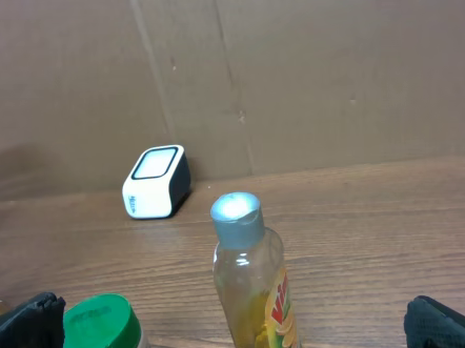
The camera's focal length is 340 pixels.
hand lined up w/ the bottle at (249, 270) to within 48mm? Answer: no
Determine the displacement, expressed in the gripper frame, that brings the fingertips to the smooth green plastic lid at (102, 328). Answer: 105mm to the left, 129mm down and 112mm forward
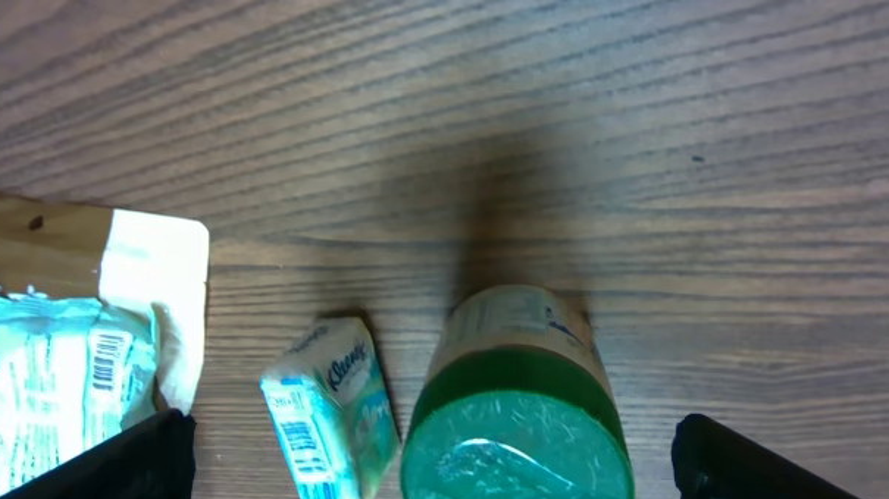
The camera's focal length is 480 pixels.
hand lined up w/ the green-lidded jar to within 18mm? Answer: no
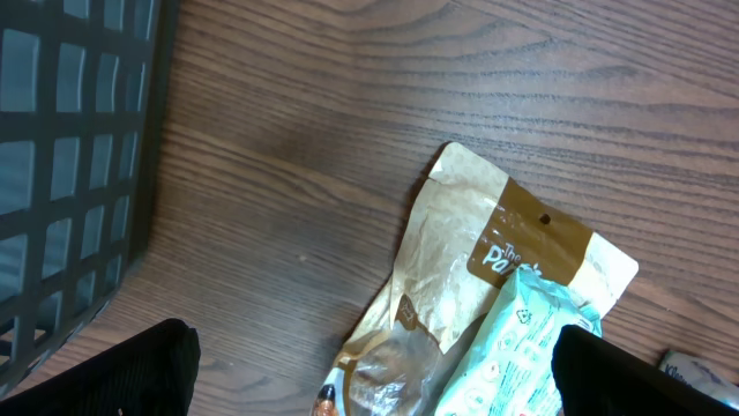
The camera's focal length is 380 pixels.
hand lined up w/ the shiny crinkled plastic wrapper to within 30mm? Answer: no
